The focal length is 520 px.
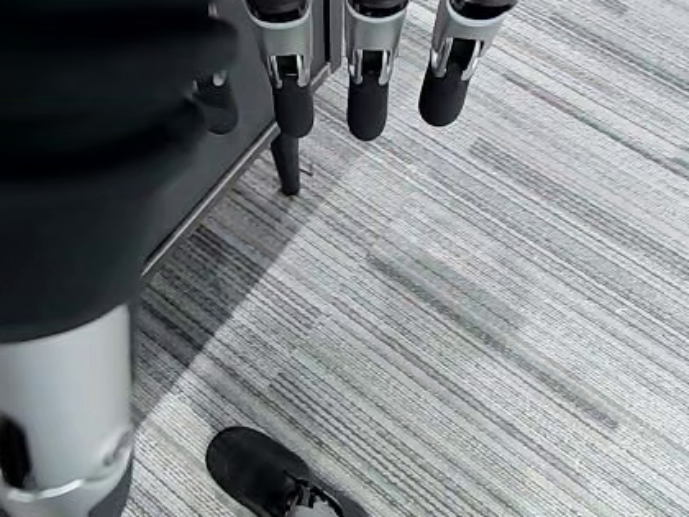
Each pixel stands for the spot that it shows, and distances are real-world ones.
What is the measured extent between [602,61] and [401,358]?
1.687 feet

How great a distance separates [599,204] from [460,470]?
37.7 cm

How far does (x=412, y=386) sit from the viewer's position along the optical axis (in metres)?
0.605

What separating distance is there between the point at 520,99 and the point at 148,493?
680 millimetres

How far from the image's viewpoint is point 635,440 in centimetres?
59.6

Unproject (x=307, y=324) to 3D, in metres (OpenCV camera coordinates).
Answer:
(-0.045, 0.079, 0.622)

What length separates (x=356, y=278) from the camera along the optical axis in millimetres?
641

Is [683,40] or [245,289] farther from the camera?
[683,40]

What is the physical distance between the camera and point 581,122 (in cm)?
71.5

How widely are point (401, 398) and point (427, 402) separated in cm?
3.0

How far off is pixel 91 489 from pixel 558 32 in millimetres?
838

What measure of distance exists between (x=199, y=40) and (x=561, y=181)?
70.1 cm

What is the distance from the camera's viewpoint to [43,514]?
10.0cm

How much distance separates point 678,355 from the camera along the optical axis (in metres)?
0.626

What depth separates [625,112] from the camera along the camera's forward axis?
2.369 feet

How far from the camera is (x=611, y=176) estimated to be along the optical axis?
0.692 m

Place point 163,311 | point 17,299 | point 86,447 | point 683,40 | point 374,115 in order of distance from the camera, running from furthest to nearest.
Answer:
1. point 683,40
2. point 163,311
3. point 374,115
4. point 86,447
5. point 17,299

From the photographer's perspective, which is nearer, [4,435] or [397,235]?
[4,435]

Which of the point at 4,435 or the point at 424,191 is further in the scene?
the point at 424,191

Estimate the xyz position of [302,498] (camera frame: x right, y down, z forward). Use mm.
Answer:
(-41, 231, 502)

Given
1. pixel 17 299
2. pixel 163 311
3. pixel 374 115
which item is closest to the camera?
pixel 17 299

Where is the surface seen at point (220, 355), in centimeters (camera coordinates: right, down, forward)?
(-14.7, 11.5, 60.8)

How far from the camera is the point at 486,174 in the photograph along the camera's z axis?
0.688 metres
